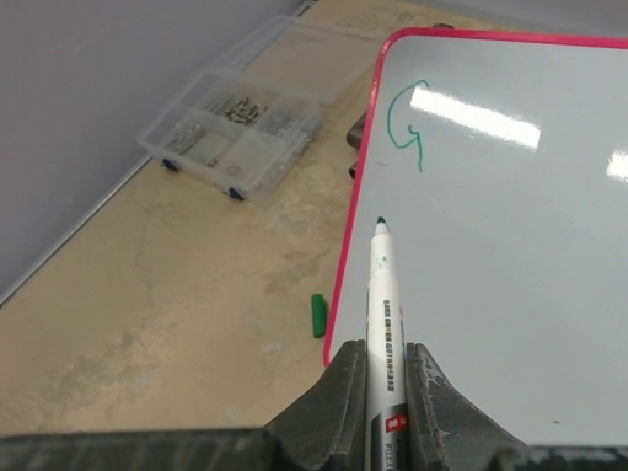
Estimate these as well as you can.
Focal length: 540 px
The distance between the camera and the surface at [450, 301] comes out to 14 inches.
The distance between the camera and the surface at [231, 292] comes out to 22 inches.
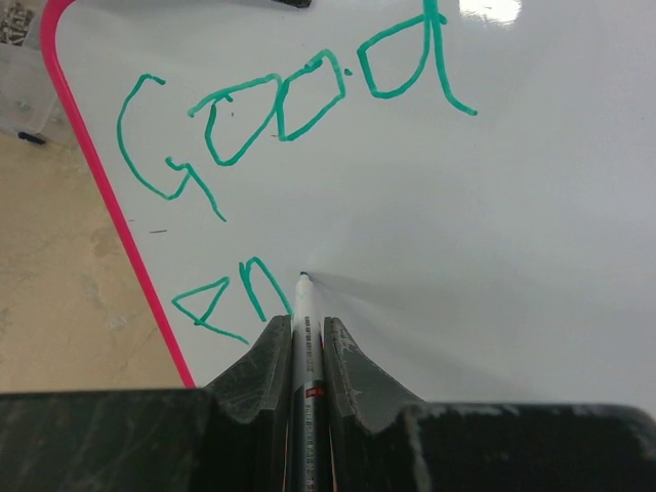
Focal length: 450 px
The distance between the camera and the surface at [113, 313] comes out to 14 inches.
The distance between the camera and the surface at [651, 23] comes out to 6 inches.
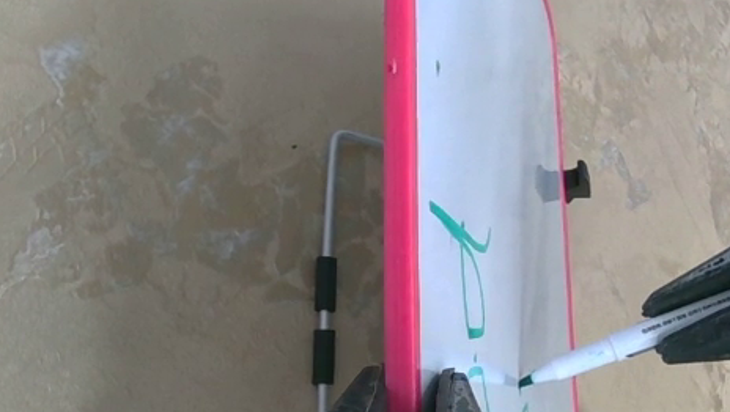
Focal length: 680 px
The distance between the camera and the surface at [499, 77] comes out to 10 inches.
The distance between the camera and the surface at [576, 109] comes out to 18 inches.
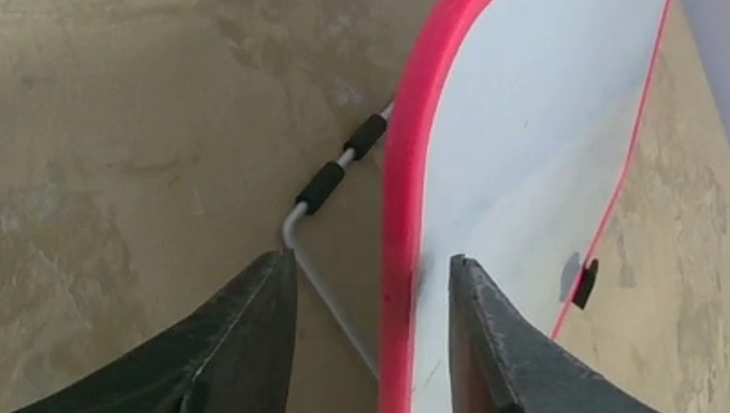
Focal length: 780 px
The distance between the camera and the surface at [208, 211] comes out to 12 inches.
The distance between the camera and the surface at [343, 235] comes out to 14 inches.
